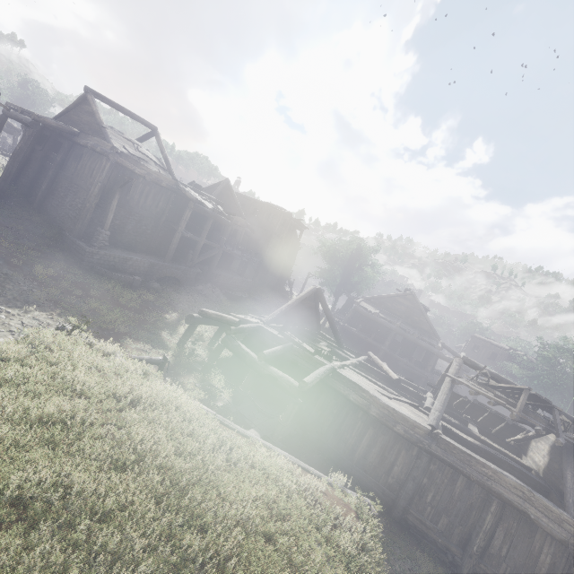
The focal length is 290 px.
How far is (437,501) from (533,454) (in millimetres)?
7186

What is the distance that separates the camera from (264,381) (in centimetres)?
1451

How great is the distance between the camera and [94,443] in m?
3.98

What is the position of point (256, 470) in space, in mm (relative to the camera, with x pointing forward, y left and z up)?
(5129, 537, -3278)

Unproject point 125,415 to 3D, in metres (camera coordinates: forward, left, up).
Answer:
(4.79, 2.70, -2.15)

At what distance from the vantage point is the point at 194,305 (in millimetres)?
20750

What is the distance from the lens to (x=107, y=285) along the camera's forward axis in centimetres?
1639

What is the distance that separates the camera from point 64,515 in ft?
9.95

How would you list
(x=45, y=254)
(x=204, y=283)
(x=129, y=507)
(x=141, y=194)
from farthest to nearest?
(x=204, y=283) → (x=141, y=194) → (x=45, y=254) → (x=129, y=507)

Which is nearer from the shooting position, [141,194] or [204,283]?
[141,194]

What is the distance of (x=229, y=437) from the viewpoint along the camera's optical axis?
5395 mm

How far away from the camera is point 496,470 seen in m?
10.0

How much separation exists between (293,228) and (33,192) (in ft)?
84.1

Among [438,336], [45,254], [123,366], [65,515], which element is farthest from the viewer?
[438,336]

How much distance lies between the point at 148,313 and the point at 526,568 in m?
18.5

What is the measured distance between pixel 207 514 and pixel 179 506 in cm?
39

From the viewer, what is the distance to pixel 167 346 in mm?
14312

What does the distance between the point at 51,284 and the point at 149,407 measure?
40.5ft

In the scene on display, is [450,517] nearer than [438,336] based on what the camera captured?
Yes

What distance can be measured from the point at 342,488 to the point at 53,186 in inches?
951

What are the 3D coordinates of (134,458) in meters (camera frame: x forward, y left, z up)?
(3.99, 2.12, -2.39)

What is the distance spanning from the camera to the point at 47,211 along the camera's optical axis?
19078 millimetres

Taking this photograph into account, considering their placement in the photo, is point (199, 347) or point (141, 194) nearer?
point (199, 347)
